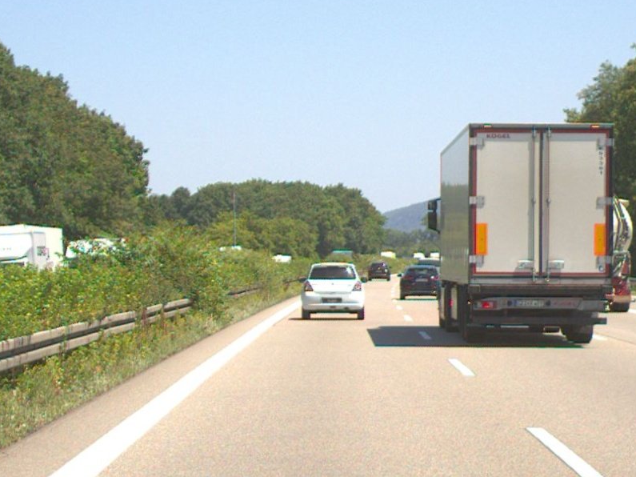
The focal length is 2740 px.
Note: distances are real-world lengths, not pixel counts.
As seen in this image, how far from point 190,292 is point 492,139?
7.67 meters

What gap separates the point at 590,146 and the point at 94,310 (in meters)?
16.4

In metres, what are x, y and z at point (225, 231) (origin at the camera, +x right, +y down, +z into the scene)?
(-2.18, -0.16, 64.15)

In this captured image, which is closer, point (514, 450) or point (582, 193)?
point (514, 450)

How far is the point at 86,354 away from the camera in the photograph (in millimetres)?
31839

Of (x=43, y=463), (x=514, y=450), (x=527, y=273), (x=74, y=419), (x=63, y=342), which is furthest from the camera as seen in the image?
(x=527, y=273)

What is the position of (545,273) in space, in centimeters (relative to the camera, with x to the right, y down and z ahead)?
(398, 61, 4799)

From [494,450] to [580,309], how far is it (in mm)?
27700

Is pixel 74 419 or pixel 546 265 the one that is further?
pixel 546 265

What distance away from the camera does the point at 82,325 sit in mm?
32558

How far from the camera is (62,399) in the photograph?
93.7 feet

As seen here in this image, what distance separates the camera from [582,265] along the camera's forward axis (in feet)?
157

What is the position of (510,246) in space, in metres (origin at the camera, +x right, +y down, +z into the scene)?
(3.38, 0.15, 48.16)

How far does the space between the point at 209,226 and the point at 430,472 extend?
4443cm

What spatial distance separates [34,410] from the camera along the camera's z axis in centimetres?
2523

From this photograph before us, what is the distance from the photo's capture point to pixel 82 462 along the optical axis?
1987cm

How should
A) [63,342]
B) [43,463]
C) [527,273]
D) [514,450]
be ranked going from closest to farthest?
[43,463], [514,450], [63,342], [527,273]

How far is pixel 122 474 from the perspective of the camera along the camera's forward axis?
19.1 metres

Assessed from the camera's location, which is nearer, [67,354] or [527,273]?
[67,354]

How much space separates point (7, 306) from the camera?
91.7ft

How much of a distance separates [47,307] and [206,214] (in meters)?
34.4

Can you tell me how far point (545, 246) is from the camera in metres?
48.2

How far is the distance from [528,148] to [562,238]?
1.67 m
